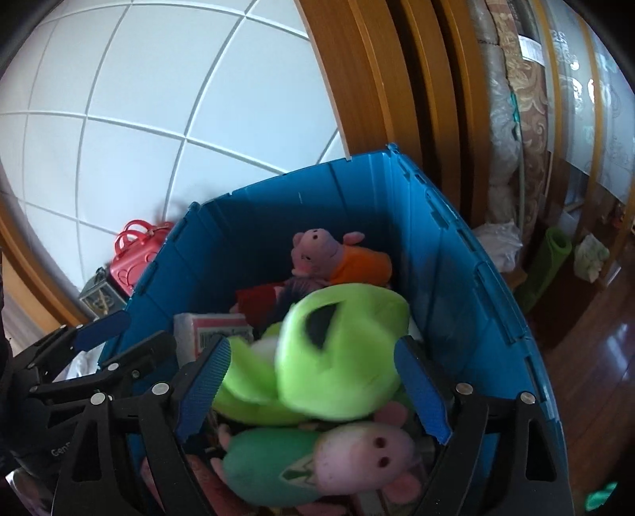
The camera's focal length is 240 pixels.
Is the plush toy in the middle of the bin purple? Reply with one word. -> No
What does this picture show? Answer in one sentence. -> It shows a wide-angle view of a gripper over a blue bin filled with plush toys.
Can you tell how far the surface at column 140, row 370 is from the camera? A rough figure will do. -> approx. 11 cm
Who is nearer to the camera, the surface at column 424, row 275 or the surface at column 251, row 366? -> the surface at column 251, row 366
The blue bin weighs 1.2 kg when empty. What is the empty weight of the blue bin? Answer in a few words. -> 1.2 kg
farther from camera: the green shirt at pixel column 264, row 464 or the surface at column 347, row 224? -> the surface at column 347, row 224
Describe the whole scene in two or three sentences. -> A blue plastic bin holds several soft toys, including pink pigs in coloured clothes and a bright green plush. Black gripper parts with blue pads reach in from the bottom of the view. Around the bin are white floor tiles, a small red bag-shaped item, curved-looking wooden slats and a brown, shiny floor.
